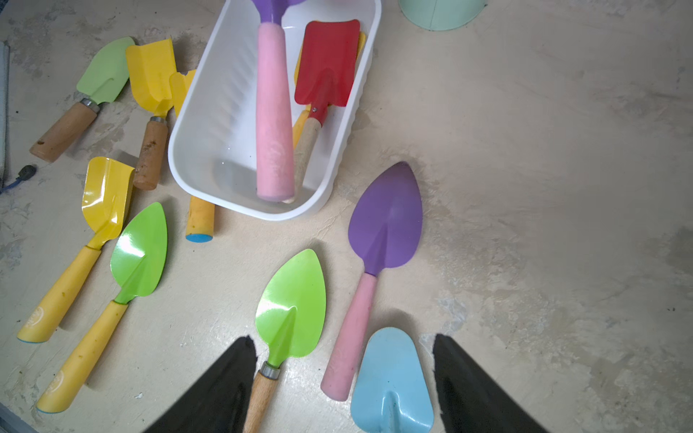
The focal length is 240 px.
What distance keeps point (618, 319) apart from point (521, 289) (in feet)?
0.270

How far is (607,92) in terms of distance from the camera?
0.264 metres

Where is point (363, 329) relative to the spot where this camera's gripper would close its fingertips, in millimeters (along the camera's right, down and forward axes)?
(20, 50, 134)

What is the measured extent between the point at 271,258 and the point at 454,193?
0.213 meters

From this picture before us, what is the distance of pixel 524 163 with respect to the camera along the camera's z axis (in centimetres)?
26.1

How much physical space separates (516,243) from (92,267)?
1.615 ft

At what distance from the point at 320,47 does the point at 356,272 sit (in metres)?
0.251

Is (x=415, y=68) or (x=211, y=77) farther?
(x=415, y=68)

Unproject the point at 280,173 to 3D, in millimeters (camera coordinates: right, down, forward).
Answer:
(-47, -29, 186)

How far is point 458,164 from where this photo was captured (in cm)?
27.0

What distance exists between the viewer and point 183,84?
0.316 meters

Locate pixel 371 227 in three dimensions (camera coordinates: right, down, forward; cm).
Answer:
(3.1, 1.3, 26.2)

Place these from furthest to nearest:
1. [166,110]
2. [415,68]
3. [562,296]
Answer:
[166,110]
[415,68]
[562,296]

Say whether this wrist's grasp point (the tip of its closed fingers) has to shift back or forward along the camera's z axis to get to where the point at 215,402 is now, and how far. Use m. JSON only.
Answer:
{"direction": "back", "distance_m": 0.026}

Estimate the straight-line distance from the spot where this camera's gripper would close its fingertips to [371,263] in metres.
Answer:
0.159

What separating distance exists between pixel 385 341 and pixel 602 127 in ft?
1.011

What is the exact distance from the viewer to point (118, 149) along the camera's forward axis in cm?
32.9

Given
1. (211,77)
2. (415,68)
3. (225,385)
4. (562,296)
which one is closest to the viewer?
(225,385)

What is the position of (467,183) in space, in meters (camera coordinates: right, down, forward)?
(0.136, -0.032, 0.265)

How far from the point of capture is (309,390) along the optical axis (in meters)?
0.248

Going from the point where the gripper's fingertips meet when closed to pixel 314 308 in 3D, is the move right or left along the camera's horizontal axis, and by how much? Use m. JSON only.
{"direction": "left", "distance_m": 0.029}

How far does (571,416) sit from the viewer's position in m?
0.214

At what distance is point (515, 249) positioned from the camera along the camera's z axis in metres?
0.246

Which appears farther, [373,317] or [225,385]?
[373,317]

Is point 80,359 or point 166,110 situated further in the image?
point 166,110

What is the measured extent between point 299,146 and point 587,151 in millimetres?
301

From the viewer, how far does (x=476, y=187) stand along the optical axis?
0.262 metres
